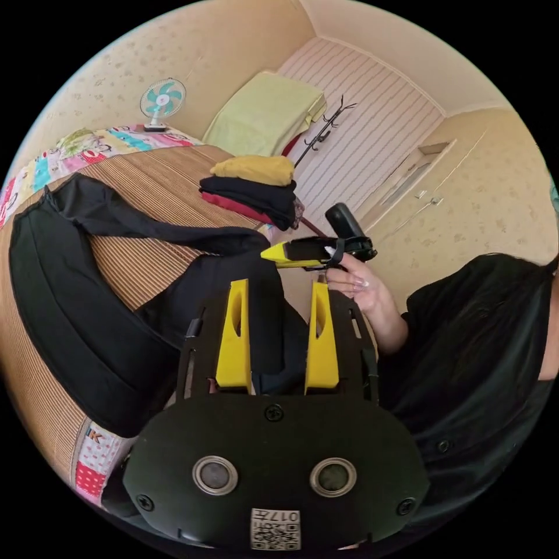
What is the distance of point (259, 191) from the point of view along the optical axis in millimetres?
553

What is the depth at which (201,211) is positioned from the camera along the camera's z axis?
1.586 feet

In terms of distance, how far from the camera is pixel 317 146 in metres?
1.572

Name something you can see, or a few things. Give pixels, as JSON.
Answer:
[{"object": "small fan", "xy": [162, 101]}, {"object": "black pants", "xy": [75, 314]}]

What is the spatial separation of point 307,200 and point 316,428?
2.484 metres

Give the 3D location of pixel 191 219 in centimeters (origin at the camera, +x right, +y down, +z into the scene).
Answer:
(-28.0, -20.2, 43.3)

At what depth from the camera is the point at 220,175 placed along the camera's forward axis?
1.704ft

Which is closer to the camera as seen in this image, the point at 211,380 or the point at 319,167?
the point at 211,380

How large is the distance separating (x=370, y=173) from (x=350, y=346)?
94.26 inches

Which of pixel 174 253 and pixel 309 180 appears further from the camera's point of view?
pixel 309 180

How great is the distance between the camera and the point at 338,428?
0.040m

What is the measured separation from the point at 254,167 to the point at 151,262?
1.531ft

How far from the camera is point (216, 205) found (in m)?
0.549

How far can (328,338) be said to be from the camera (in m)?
0.080

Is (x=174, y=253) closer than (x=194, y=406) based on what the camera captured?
No

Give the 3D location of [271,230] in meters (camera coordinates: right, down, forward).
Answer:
(-0.050, -0.222, 0.646)

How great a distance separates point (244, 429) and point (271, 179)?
65.6 cm

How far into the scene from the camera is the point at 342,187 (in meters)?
1.864
